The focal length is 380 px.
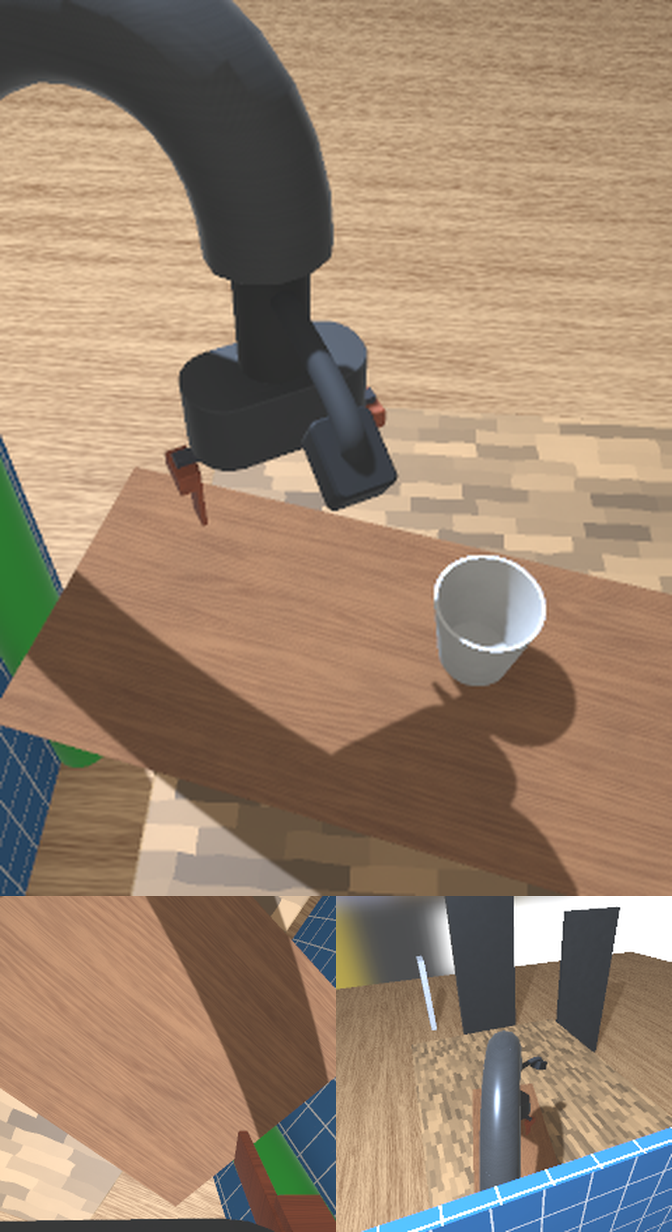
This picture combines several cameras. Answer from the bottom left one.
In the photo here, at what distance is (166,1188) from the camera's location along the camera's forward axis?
417 mm

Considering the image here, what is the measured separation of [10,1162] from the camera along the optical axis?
383 millimetres

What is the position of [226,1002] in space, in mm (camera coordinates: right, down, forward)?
(49, -52, 337)

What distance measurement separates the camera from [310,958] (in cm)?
82.1

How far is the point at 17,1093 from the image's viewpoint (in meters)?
0.351

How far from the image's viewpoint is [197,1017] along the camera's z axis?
33.9 centimetres

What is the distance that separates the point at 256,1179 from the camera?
140mm

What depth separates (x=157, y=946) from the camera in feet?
1.018

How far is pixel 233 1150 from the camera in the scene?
0.404 m

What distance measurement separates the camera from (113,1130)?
37.9cm
